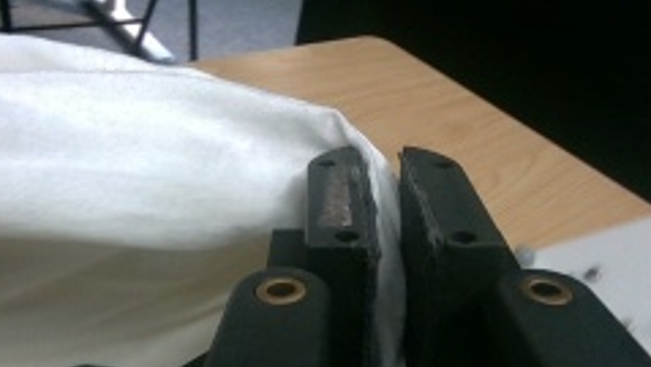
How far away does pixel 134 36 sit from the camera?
5.986 ft

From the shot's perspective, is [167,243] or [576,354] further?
[167,243]

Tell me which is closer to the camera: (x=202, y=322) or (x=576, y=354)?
(x=576, y=354)

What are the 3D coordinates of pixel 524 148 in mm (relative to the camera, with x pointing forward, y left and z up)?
(538, -181, 32)

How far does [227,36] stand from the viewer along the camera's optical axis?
6.598ft

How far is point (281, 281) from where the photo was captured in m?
0.07

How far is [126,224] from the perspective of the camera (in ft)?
0.38

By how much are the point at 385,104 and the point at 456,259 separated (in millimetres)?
482

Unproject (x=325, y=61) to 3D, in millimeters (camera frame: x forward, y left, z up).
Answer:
(604, 0, 126)

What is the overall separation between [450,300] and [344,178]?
31mm

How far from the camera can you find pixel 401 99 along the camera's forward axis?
56.9 centimetres

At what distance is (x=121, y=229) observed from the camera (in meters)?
0.11

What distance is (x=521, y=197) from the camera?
1.544ft

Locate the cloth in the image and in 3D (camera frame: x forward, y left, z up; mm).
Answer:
[20, 167], at (118, 62, 3)

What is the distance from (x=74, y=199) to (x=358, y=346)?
0.07 meters

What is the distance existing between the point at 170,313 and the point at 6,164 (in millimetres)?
45

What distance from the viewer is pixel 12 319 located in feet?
0.37

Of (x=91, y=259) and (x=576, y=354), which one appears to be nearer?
(x=576, y=354)
